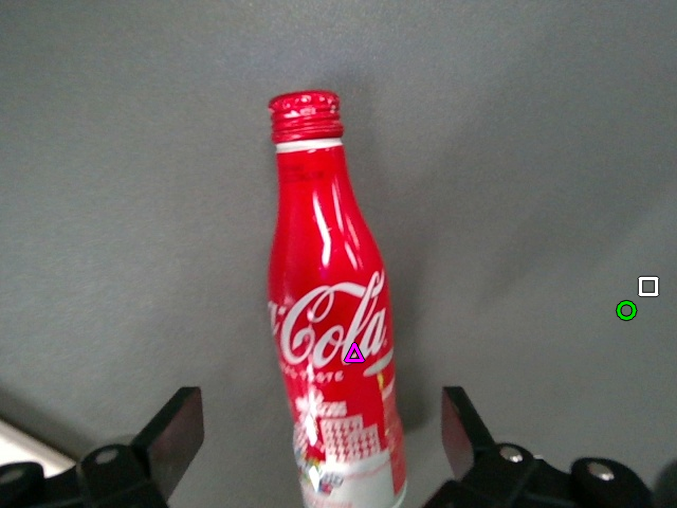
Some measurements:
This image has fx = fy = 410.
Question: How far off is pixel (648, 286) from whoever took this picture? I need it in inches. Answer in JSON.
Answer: {"answer_in": 8.4}

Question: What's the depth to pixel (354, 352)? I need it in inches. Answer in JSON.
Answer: {"answer_in": 5.8}

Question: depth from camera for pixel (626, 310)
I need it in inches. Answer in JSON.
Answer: {"answer_in": 8.5}

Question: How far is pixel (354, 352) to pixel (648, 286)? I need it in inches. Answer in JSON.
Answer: {"answer_in": 6.8}

